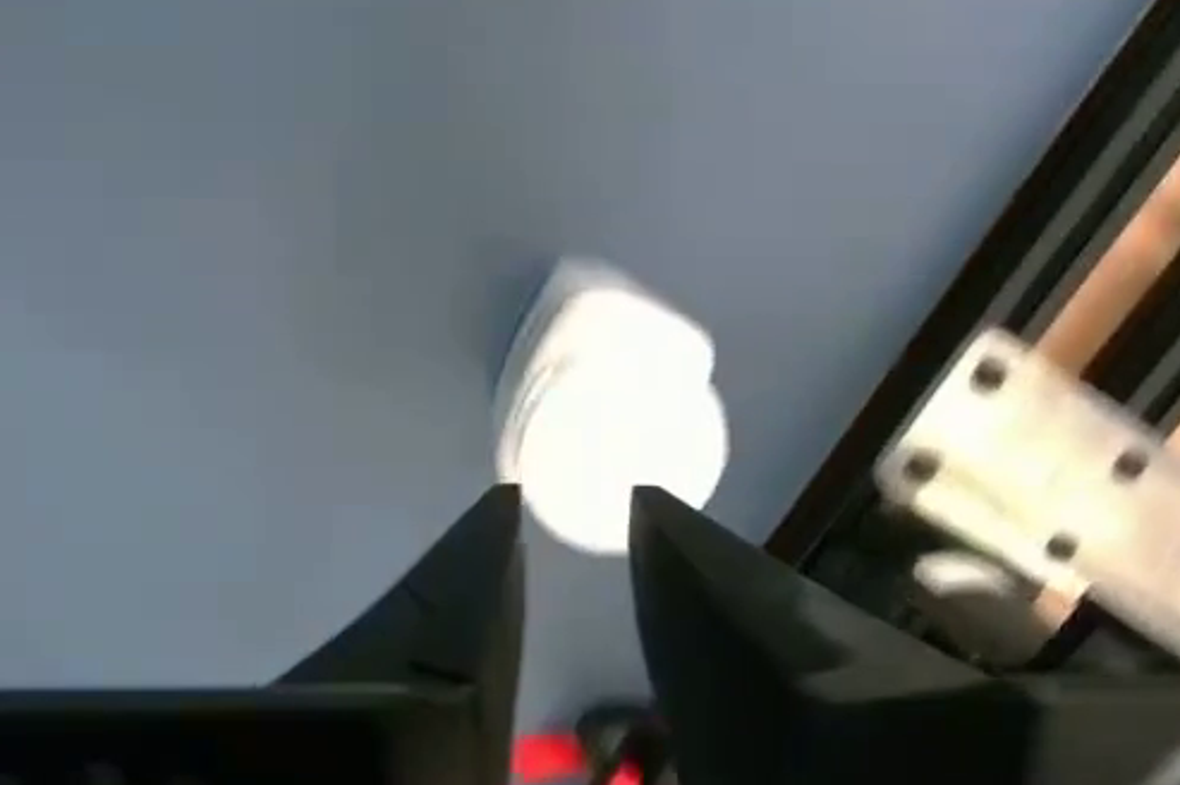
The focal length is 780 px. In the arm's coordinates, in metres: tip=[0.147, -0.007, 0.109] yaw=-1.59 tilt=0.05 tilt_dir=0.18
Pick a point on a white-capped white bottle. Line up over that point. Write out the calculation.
White-capped white bottle: at (609, 424)
Where the gripper would land: (578, 440)
Offset right in the image ≈ 0.005 m
Offset up in the image ≈ 0.002 m
Image right, in the arm's axes = (cos(yaw), sin(yaw)) = (cos(-1.59), sin(-1.59)) = (-0.019, -1.000)
Image up, in the arm's axes = (-sin(yaw), cos(yaw)) = (1.000, -0.019)
Move = offset right · image right + offset up · image up = 0.005 · (-0.019, -1.000) + 0.002 · (1.000, -0.019) = (0.002, -0.005) m
Target = tip + move = (0.147, -0.007) + (0.002, -0.005) = (0.149, -0.012) m
Distance to move = √(0.002² + (-0.005)²) = 0.005 m
Lined up already (within 0.02 m)? 0.005 < 0.02, so yes
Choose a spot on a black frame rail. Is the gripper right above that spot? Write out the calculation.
Black frame rail: at (1004, 307)
Where the gripper would land: (578, 440)
Offset right in the image ≈ 0.121 m
Offset up in the image ≈ 0.009 m
Image right, in the arm's axes = (cos(yaw), sin(yaw)) = (cos(-1.59), sin(-1.59)) = (-0.019, -1.000)
Image up, in the arm's axes = (-sin(yaw), cos(yaw)) = (1.000, -0.019)
Move = offset right · image right + offset up · image up = 0.121 · (-0.019, -1.000) + 0.009 · (1.000, -0.019) = (0.007, -0.121) m
Target = tip + move = (0.147, -0.007) + (0.007, -0.121) = (0.154, -0.128) m
Distance to move = √(0.007² + (-0.121)²) = 0.121 m
Lined up (within 0.02 m)? 0.121 ≥ 0.02, so no
